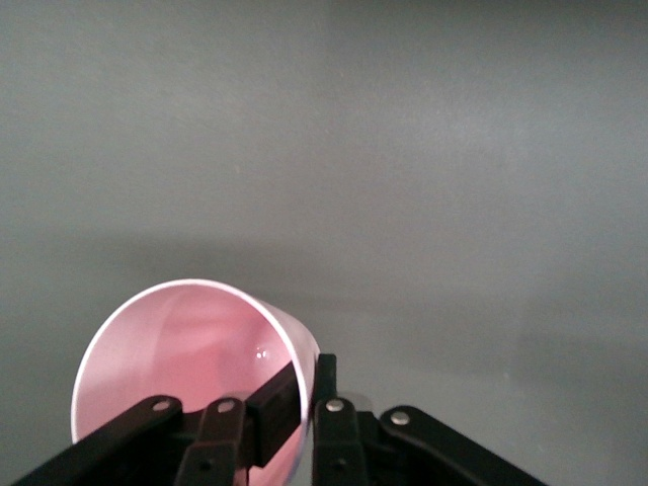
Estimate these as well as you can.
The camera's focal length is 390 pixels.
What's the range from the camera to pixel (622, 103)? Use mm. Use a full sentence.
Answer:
In this image, the depth of pixel (622, 103) is roughly 316 mm.
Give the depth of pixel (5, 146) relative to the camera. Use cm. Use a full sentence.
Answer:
Measured from the camera, pixel (5, 146) is 34.9 cm away.
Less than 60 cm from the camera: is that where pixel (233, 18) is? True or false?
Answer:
true
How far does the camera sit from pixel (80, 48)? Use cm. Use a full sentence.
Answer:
From the viewpoint of this photo, pixel (80, 48) is 33.0 cm away.
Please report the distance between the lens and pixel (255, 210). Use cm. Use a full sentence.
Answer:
The depth of pixel (255, 210) is 34.8 cm.
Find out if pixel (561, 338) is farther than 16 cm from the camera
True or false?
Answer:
true
